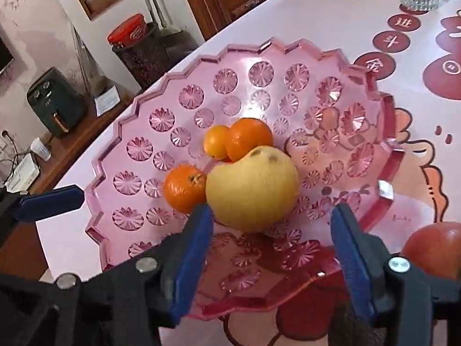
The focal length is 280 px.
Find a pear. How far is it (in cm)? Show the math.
Position in the image: (253, 192)
Opposite edges: (240, 160), (269, 225)
Size in pixels = √((269 − 240)² + (225 − 160)²) = 71 px
Real size ≈ 5.2 cm
Distance = focal length × real size ÷ size in pixels = 280 × 5.2 ÷ 71 = 20.5 cm
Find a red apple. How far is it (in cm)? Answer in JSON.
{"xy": [451, 251], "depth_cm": 13.2}
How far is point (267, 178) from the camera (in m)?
0.19
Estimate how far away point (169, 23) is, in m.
1.38
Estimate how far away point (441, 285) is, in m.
0.07
